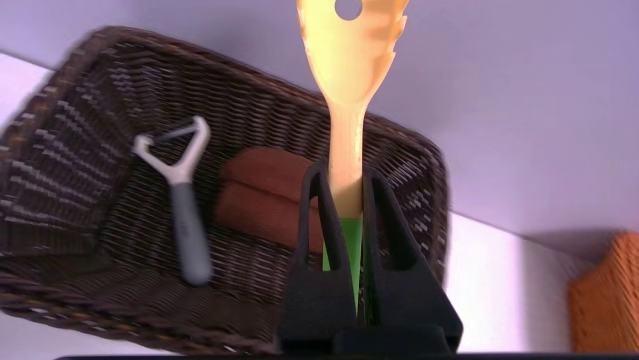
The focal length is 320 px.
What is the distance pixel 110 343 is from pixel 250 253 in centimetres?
12.5

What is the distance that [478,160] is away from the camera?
29.6cm

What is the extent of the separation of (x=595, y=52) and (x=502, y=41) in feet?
0.17

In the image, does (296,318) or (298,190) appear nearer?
(296,318)

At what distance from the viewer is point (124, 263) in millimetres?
260

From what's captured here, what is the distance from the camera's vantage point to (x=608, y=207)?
310 mm

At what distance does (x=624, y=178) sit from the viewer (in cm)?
26.9

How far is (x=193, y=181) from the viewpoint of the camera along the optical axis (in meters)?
0.31

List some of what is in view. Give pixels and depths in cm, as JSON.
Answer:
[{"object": "peeler", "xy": [182, 189], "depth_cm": 27.5}, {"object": "fork", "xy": [350, 100], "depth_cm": 12.2}, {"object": "rolled towel", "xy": [264, 194], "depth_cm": 24.6}]

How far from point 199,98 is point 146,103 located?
0.160 ft

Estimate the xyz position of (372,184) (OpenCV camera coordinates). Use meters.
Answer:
(0.020, 0.001, 0.120)

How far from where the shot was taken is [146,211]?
0.28 meters

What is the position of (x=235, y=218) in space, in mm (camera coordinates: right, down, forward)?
(-65, 28, 252)

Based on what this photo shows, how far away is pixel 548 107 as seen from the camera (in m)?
0.23

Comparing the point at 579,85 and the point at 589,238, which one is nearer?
the point at 579,85

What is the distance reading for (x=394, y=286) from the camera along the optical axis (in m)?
0.08

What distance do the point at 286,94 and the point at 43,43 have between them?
0.780 ft
